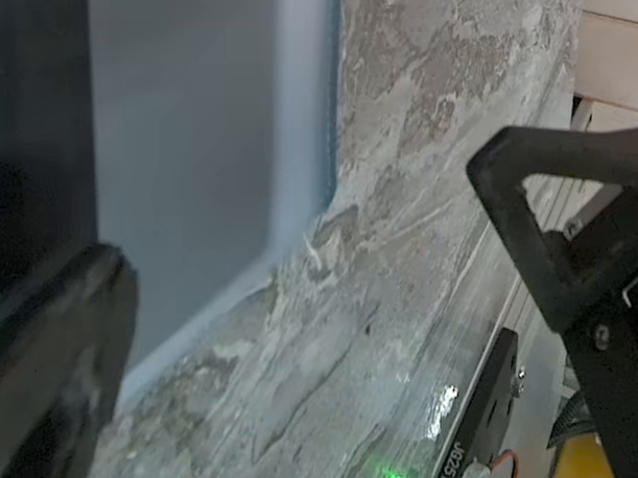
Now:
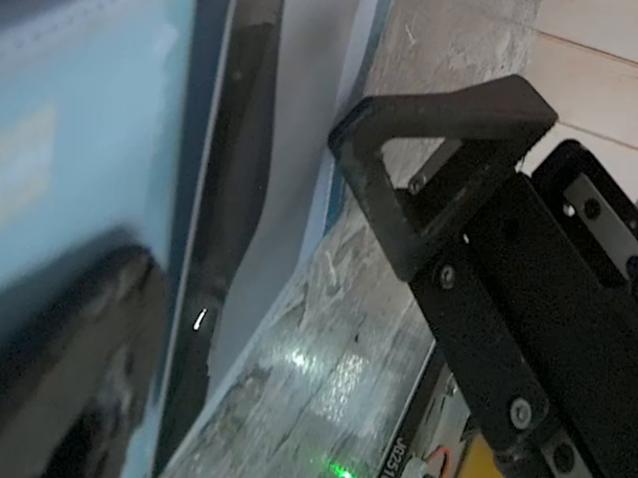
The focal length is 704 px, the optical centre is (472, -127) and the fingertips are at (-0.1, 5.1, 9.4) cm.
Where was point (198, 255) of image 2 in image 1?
[9, 192]
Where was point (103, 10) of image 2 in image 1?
out of view
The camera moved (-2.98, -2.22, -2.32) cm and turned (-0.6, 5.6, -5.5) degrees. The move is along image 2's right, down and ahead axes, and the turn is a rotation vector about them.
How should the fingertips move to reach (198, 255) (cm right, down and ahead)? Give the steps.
Match in image 1: (9, 192)
Lens distortion: small
Corrected for the turn = (9, 192) rotated by (0.6, -5.6, 5.5) degrees = (-125, 155)
Disparity in x = -125 − 198 = -323 px
Pixels from centre = -125 − 472 = -597 px
Depth = (focal length × move right − pixels from centre × move ahead) ÷ disparity = (704 × (-2.98) − (-597) × (-2.32)) ÷ (-323) = (-2097.92 − 1385.04) ÷ (-323) = -3482.96 ÷ (-323) = 10.8 cm
Right of the camera ≈ -4.2 cm
Down from the camera ≈ 5.5 cm
Offset = (right, down, depth) − fingertips = (-4.2, 5.5, 10.8) − (-0.1, 5.1, 9.4) = (-4.1, 0.4, 1.4) cm
Between the fingers? maybe
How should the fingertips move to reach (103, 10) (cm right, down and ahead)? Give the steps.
Match in image 1: out of view, so can't triangulate
Depth ≈ 7.9 cm
Right of the camera = (x − centre x) × depth ÷ focal length = (103 − 472) × 7.9 ÷ 704 = -4.1 cm
Down from the camera = (y − centre y) × depth ÷ focal length = (10 − (-127)) × 7.9 ÷ 704 = 1.5 cm
Offset = (right, down, depth) − fingertips = (-4.1, 1.5, 7.9) − (-0.1, 5.1, 9.4) = (-4.0, -3.6, -1.5) cm
Between the fingers? no
